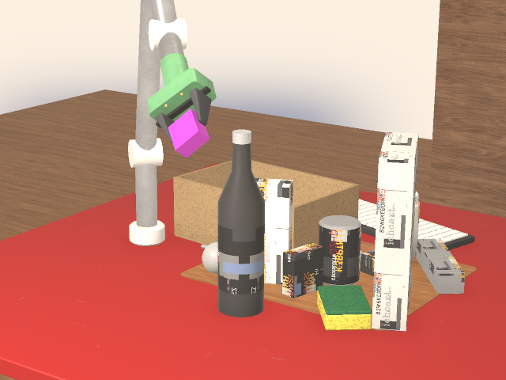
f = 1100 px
From where this photo was taken, how far away is the box at (394, 230)? Tell me briefly.
Close to 1.70 m.
How do the sponge at (344, 307) and the spot at pixel (224, 112) compare, which is closer to the camera? Answer in a sentence.
The sponge at (344, 307) sits closer.
Give the 3D distance separating the sponge at (344, 307) and the box at (394, 230). Tell me briefly.
Straight line: 0.15 m.
Measure the straight-line distance from the spot at pixel (341, 309) to the block at (188, 134). Tell me briefly.
Roughly 0.37 m.
What's the distance from my viewpoint to the block at (188, 134)? Answer in a sentence.
I'd estimate 1.73 m.
Please give distance of the spot at pixel (142, 186) from the spot at pixel (134, 266). Tell me briefly.
About 0.17 m, straight-line.
